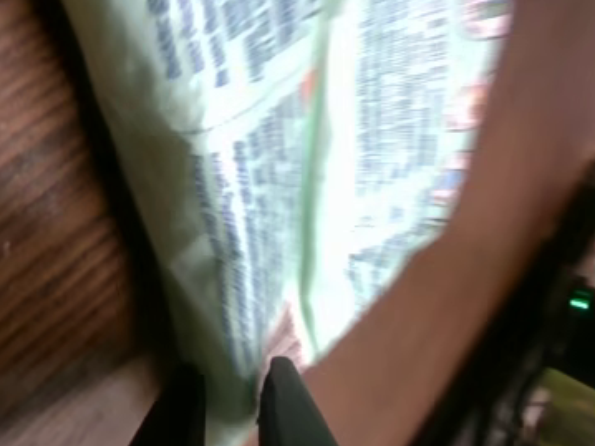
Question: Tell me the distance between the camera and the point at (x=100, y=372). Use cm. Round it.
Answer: 9

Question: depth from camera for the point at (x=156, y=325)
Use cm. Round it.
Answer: 10

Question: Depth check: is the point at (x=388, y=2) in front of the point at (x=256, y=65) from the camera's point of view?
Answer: no

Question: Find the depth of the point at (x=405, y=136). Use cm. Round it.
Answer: 13

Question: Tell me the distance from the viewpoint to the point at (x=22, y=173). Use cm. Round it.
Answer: 6

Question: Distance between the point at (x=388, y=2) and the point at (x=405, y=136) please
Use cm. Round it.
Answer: 3

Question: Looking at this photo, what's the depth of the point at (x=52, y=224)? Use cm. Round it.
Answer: 7

